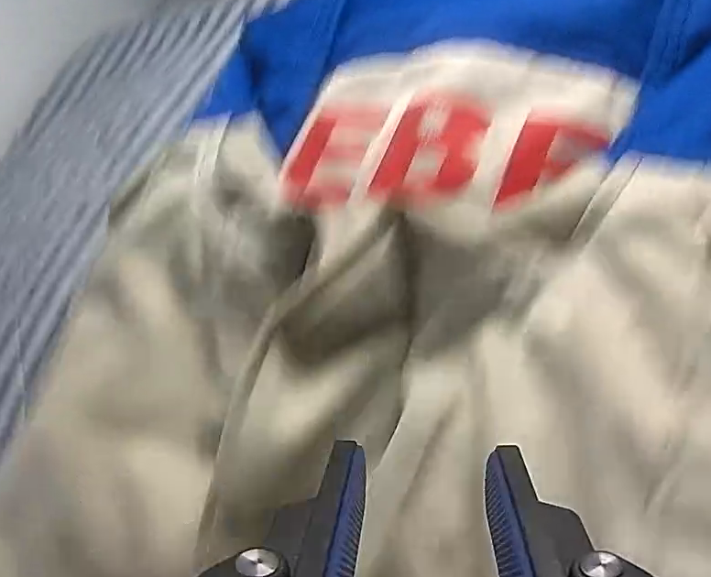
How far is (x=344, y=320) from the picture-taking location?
20.8 cm

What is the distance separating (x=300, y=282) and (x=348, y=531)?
0.130m

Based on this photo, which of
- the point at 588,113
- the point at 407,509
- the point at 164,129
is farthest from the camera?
the point at 164,129

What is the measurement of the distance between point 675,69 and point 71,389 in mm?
317

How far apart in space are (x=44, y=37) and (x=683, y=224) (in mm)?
592

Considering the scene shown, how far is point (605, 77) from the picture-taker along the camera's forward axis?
9.50 inches

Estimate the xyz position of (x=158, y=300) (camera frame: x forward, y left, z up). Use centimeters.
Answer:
(24.4, 8.8, -0.5)

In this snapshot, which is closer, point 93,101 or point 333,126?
point 333,126

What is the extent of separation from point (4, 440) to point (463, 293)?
0.896ft

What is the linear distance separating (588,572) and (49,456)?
0.718 feet

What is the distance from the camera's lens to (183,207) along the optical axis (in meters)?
0.258

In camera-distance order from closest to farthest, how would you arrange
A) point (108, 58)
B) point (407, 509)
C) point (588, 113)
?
point (407, 509), point (588, 113), point (108, 58)

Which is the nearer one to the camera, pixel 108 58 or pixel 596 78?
pixel 596 78

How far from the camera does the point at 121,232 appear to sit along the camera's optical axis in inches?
10.55

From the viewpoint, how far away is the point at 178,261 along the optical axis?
0.247m

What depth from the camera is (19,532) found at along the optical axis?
0.660 ft

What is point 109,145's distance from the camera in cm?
40.3

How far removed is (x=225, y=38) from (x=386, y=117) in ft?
0.814

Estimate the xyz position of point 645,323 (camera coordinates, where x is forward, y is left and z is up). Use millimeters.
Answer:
(177, -99, -12)

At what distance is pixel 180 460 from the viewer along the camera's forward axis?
0.206 meters

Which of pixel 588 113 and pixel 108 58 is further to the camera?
pixel 108 58

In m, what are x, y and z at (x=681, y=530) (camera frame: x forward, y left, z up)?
(0.149, -0.103, -0.077)

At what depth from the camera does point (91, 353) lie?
237 mm
